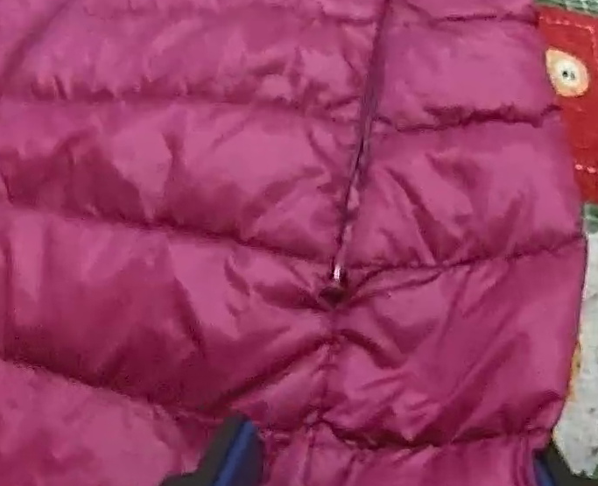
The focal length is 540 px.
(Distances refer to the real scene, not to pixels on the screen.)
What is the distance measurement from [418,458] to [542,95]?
0.119 m

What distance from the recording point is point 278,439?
126 millimetres

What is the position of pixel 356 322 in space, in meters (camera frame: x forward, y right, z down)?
(0.132, 0.014, 0.020)

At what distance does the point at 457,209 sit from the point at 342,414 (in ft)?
0.204

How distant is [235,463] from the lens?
9.7 centimetres

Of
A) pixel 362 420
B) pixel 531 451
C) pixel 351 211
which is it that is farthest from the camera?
pixel 351 211

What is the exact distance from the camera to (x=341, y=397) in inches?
4.93

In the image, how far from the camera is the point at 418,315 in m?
0.129

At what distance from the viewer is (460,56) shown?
0.171 metres

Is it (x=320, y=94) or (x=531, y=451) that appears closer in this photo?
(x=531, y=451)

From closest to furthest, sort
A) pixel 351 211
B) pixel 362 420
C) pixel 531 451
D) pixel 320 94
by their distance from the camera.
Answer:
pixel 531 451
pixel 362 420
pixel 351 211
pixel 320 94

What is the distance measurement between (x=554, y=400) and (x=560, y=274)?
0.034 metres

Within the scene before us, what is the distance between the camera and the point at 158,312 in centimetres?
13.9

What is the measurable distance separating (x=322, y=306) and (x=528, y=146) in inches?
2.98

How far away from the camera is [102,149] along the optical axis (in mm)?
170

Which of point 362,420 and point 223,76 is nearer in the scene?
point 362,420

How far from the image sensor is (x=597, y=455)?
0.377 feet

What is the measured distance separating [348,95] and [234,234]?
0.061 meters

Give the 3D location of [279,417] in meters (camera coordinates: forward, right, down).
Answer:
(0.127, -0.005, 0.042)

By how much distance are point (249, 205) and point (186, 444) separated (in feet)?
0.222

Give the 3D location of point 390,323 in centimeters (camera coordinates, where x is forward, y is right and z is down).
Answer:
(12.9, 2.2, 2.0)

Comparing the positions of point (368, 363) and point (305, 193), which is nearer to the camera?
point (368, 363)

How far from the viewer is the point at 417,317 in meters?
0.129
